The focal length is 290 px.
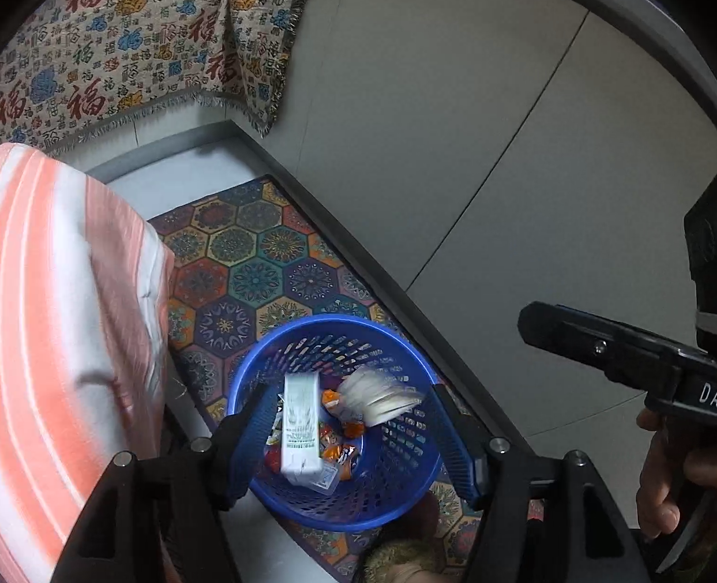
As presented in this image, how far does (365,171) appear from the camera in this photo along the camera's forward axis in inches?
20.63

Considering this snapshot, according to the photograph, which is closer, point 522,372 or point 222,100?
point 522,372

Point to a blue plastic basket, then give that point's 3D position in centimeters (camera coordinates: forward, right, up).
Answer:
(404,495), at (26.5, 5.5, -23.1)

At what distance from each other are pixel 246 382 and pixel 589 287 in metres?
0.441

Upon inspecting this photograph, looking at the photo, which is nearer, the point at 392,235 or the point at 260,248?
the point at 392,235

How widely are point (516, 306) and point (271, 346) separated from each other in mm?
360

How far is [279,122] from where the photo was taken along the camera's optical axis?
654 mm

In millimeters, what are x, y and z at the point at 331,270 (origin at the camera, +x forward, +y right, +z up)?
(707, -65, 52)

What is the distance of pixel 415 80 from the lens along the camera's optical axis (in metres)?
0.349

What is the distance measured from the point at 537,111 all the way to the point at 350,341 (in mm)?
385

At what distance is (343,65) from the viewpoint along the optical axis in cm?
42.3

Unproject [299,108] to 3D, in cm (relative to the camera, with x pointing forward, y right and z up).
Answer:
(57.2, -13.5, 43.8)

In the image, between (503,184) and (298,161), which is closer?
(503,184)

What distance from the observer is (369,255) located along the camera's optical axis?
65.4 centimetres

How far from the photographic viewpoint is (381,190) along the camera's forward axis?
516mm

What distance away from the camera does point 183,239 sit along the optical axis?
639mm

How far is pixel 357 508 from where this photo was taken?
0.937ft

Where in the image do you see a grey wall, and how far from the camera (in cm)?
(495, 150), 32.3 cm

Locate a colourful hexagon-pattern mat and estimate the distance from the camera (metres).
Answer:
[260, 268], 0.653 metres

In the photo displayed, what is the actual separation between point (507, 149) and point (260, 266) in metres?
0.565

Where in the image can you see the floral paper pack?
(377, 395)
